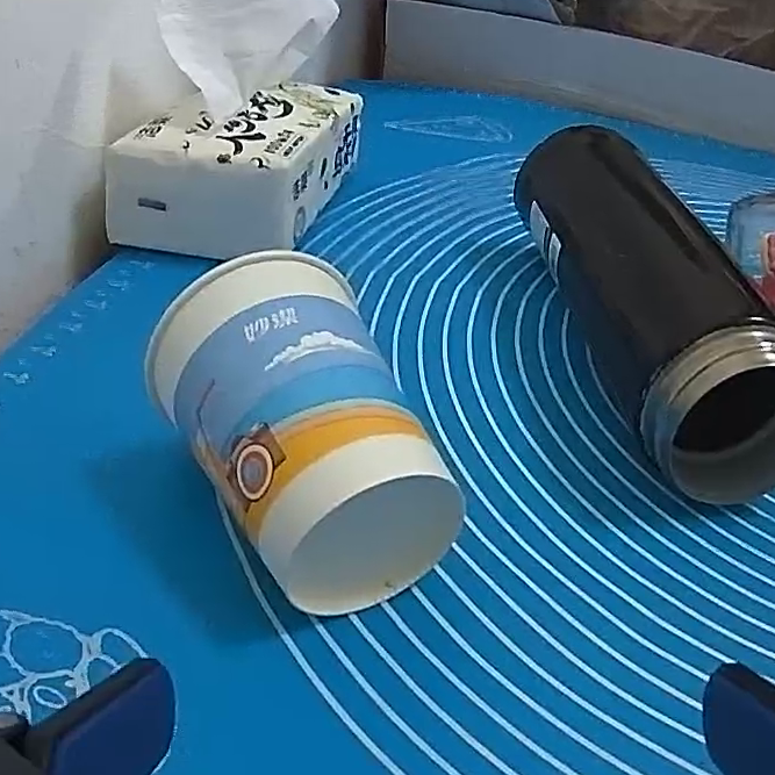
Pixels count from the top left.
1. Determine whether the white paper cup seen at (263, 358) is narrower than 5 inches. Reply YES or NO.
YES.
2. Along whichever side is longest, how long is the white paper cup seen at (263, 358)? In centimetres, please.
10.2 centimetres.
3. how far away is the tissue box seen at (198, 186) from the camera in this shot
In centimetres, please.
34.9 centimetres.
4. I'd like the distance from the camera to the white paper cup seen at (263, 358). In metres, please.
0.215 metres.
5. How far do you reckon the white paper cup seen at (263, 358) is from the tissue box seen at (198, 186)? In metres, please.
0.174 metres.
